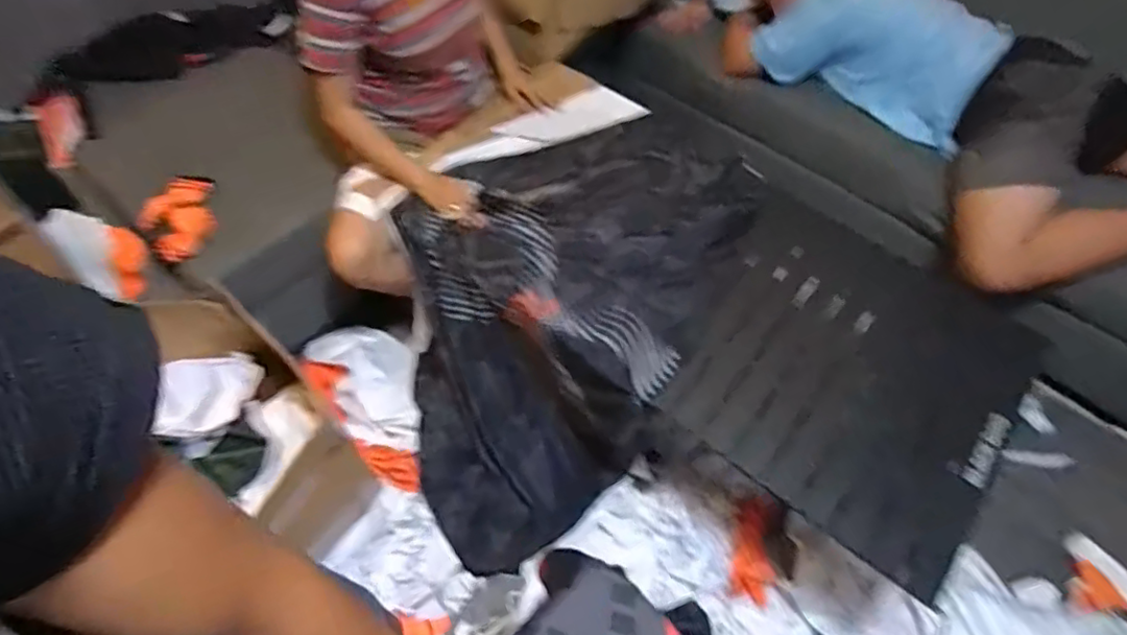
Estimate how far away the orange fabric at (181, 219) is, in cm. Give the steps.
Edges: (178, 176), (178, 263)
True size ≈ 17.5 cm
Size in the image = 263 - 176 = 87 px
Focal length ≈ 630 px
Distance from the camera = focal length · true size / size in the image = 630 · 17.5 / 87 = 126.7 cm
